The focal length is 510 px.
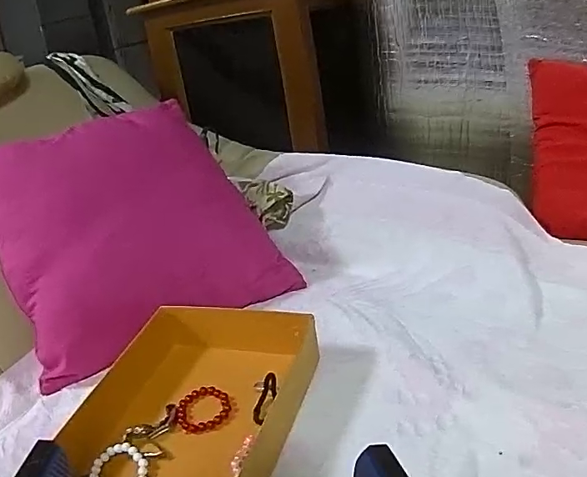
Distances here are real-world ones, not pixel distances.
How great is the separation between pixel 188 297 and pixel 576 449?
19.36 inches

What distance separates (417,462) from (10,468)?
44.1 centimetres

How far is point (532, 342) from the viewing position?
22.09 inches

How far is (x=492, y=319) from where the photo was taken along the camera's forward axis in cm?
61.4

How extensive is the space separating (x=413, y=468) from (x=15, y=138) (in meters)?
0.825

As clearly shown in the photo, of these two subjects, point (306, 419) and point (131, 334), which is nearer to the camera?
point (306, 419)

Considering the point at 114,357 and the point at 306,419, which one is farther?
the point at 114,357

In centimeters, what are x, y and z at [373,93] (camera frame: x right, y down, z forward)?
(20.2, -35.7, 122.3)

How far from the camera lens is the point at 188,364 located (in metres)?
0.594

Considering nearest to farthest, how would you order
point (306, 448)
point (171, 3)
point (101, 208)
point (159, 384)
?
point (306, 448) < point (159, 384) < point (101, 208) < point (171, 3)

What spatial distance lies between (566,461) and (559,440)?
2.6cm

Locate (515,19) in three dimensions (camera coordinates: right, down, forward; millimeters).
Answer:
(494, -482, 972)

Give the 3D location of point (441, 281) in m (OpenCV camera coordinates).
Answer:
(0.213, 0.056, 0.714)

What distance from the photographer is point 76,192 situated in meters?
0.628

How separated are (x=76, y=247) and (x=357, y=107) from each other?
83.4cm

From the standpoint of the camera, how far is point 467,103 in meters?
1.129

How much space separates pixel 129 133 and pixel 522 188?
2.916 ft

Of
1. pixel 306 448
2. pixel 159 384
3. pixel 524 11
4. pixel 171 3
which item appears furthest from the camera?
pixel 171 3

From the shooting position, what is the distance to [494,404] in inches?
18.98

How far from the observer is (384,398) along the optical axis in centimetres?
50.9

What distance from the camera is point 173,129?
0.770 m

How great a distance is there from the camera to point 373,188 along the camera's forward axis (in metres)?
0.853

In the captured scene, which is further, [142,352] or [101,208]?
[101,208]
